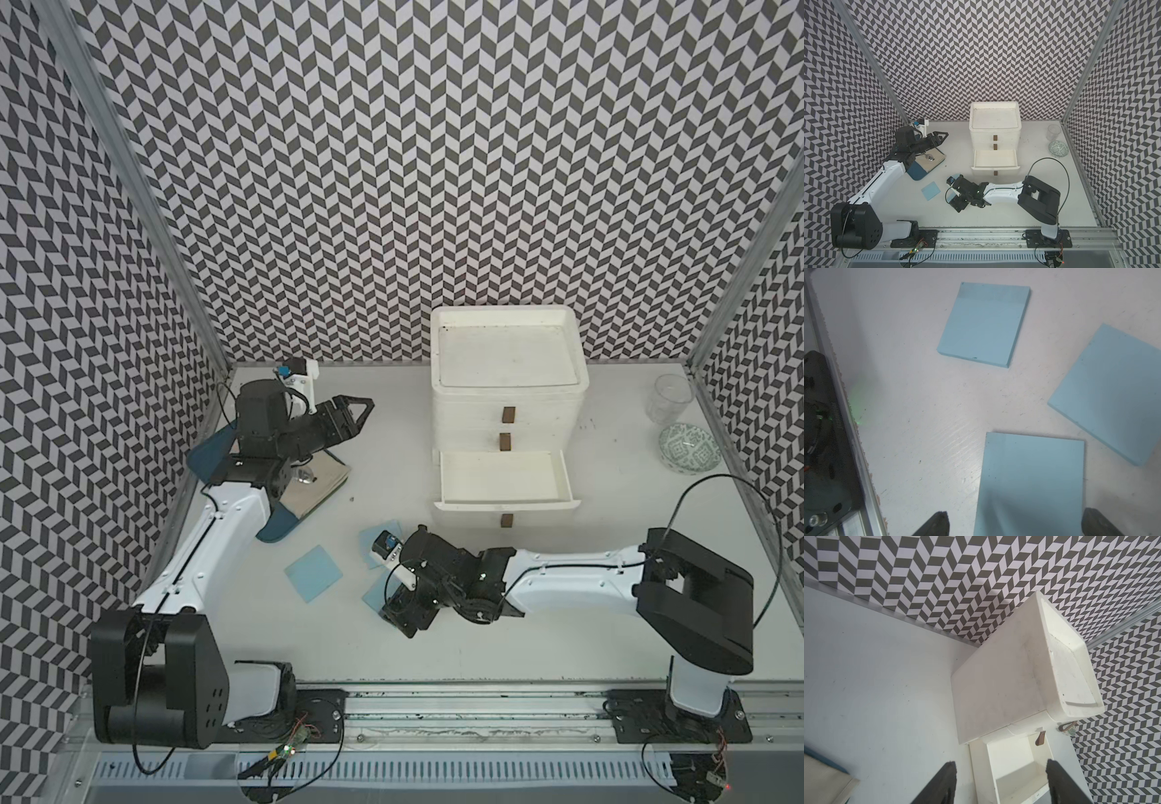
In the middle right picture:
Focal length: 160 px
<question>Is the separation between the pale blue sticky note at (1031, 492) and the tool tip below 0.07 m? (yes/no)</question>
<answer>yes</answer>
